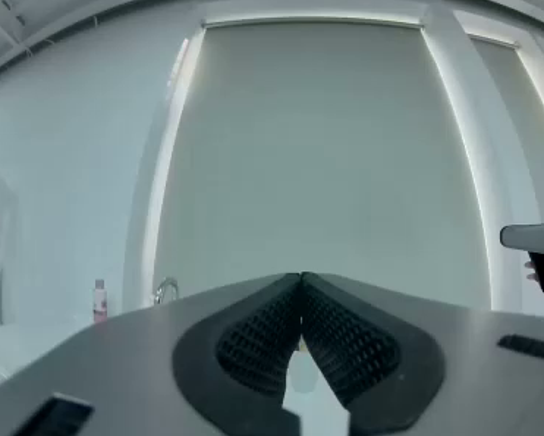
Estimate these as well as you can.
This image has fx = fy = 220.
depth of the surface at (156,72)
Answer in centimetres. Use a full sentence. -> From where the picture was taken, the surface at (156,72) is about 100.8 centimeters away.
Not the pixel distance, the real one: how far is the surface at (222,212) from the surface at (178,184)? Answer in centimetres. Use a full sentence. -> The distance from the surface at (222,212) to the surface at (178,184) is 27.9 centimeters.
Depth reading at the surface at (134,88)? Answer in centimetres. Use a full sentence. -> The distance from the camera to the surface at (134,88) is 101.3 centimeters.
